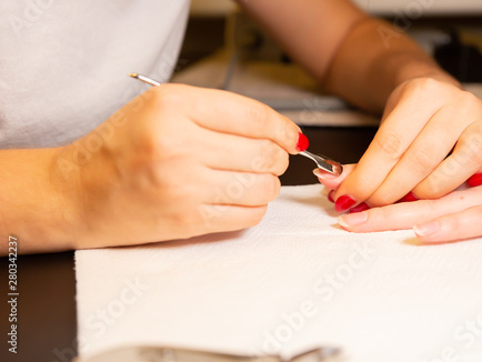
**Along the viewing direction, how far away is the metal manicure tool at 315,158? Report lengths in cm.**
About 41.3 cm

